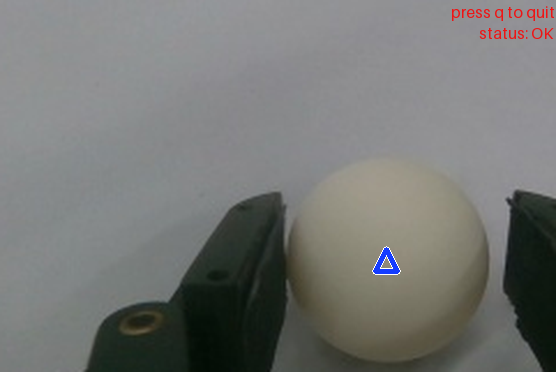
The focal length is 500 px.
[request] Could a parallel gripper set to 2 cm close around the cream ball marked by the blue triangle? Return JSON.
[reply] {"result": false}
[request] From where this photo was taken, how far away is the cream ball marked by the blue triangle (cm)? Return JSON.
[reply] {"result_cm": 7.6}
